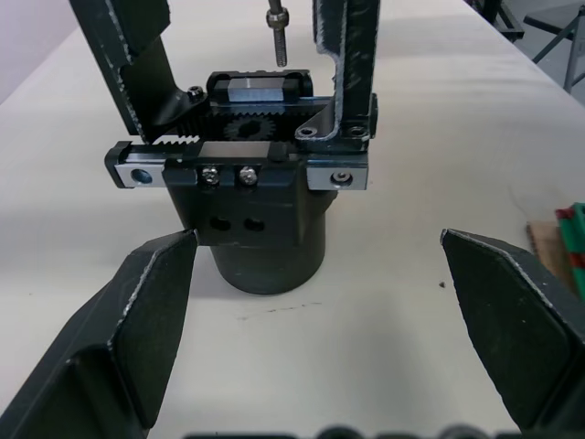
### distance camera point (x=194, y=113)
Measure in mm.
about 107 millimetres

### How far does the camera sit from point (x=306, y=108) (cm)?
about 10.9 centimetres

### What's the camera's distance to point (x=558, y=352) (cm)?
about 6.0 centimetres

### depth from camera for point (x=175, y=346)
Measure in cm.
about 8.4 centimetres

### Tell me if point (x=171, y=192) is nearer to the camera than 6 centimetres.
no

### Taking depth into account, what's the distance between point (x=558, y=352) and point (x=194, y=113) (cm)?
about 10.3 centimetres

